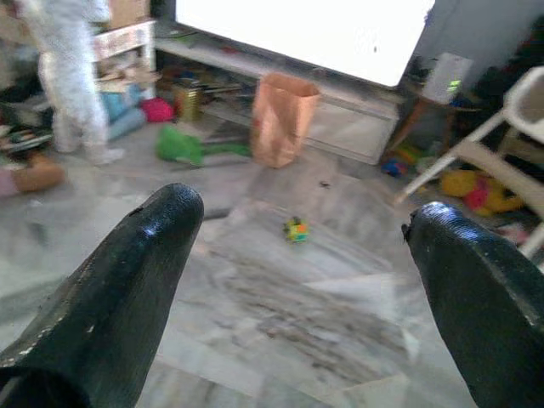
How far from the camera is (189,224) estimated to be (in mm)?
97

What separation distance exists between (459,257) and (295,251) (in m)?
1.120

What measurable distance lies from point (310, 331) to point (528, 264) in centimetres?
96.9

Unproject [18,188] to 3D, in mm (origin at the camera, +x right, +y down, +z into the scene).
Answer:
(-805, -38, 1102)

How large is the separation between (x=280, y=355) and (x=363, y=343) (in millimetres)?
242

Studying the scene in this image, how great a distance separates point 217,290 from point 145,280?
980 mm

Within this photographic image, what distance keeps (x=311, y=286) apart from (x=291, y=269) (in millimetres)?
83

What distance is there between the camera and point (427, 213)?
3.80 inches

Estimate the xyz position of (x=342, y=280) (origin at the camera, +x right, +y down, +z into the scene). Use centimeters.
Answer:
(23.3, 26.1, 112.1)

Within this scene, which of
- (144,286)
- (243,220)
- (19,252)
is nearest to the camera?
(144,286)

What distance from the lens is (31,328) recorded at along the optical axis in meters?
0.061

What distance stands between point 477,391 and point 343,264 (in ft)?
3.745

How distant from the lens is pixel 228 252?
1123mm

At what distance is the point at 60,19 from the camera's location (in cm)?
102.5

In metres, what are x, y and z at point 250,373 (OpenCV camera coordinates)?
(-0.051, 0.427, 0.852)

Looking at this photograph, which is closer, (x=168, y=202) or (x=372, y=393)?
(x=168, y=202)

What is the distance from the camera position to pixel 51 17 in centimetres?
102.2

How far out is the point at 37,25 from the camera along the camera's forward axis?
105.0cm

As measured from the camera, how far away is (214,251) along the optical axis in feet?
3.660

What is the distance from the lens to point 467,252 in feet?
0.241

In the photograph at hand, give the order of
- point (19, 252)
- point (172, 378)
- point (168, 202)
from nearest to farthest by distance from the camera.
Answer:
point (168, 202) < point (172, 378) < point (19, 252)

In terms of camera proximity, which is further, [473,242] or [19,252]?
[19,252]

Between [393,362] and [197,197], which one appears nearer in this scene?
[197,197]
